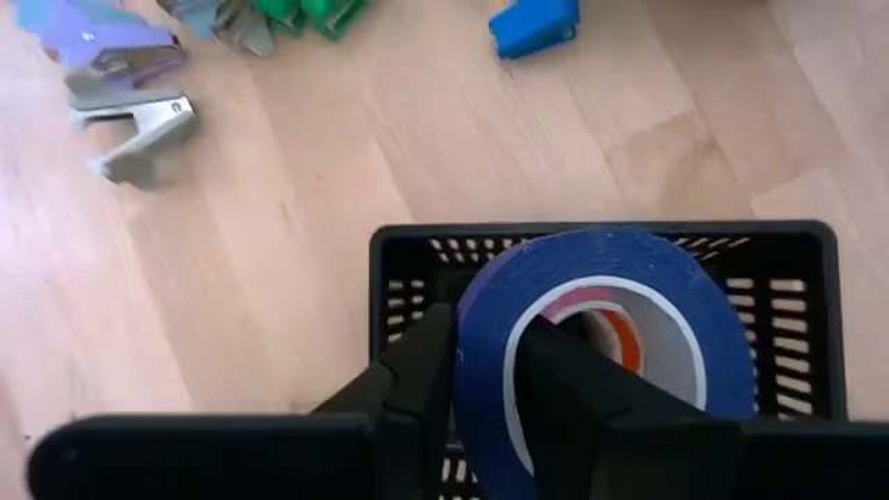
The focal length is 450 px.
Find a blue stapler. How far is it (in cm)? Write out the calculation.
Location: (535, 28)
Opposite edges: (491, 29), (577, 29)
Span in the image = 577 - 491 = 86 px
Physical span ≈ 3.9 cm
Depth = focal length · physical span / span in the image = 450 · 3.9 / 86 = 20.4 cm
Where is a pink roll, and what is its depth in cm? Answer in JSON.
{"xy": [570, 309], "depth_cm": 9.4}
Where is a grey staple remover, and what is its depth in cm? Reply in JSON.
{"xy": [139, 139], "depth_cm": 21.4}
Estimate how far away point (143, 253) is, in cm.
23.1
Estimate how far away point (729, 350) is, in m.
0.091
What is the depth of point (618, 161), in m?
0.207
